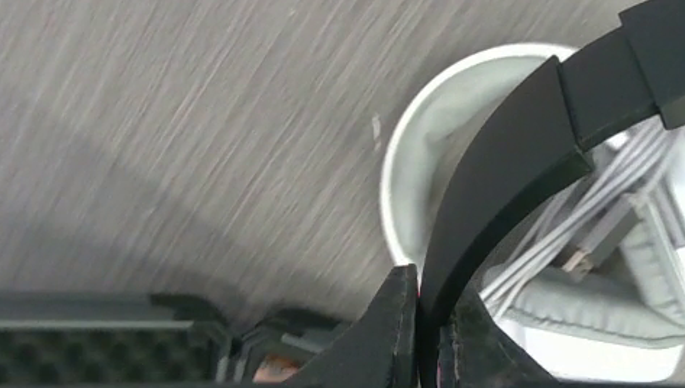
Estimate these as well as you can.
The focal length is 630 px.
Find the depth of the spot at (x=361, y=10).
0.407 m
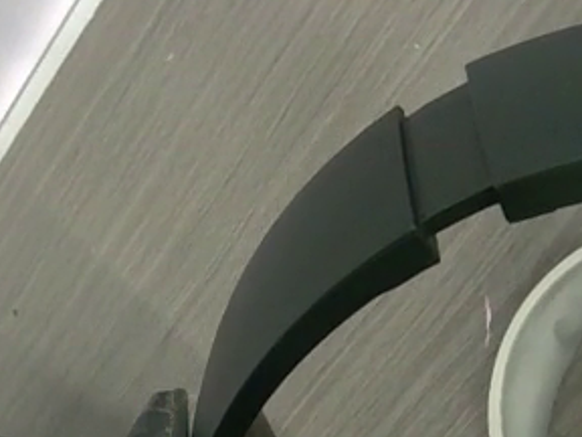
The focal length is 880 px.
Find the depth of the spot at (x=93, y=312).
0.564 m
